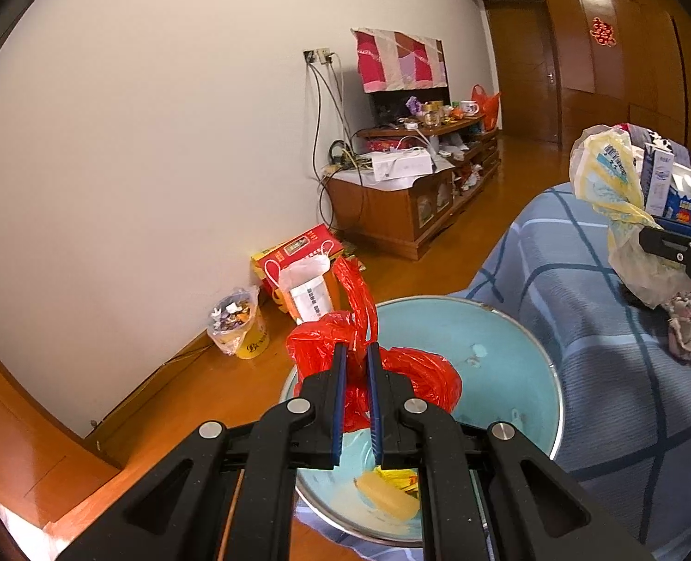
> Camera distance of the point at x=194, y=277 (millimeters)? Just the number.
1053
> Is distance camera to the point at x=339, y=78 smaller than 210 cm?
Yes
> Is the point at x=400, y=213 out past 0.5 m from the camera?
Yes
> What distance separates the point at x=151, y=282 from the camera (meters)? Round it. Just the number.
0.92
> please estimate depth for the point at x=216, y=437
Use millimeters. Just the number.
63
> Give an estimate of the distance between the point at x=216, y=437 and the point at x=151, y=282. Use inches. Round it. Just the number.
44
